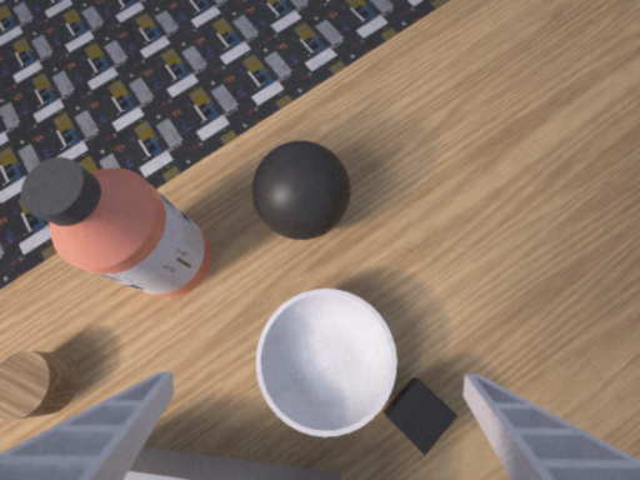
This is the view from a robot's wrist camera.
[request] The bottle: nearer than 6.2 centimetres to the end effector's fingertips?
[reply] No.
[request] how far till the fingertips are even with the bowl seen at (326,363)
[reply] ~14.4 centimetres.
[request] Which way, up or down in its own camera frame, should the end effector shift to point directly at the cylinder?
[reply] Down.
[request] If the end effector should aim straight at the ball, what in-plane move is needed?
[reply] Left 1.1 centimetres / up 4.1 centimetres.
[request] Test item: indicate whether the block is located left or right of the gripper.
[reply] Right.
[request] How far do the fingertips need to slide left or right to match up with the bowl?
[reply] Right 0.5 centimetres.
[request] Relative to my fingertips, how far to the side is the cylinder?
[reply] Left 17.9 centimetres.
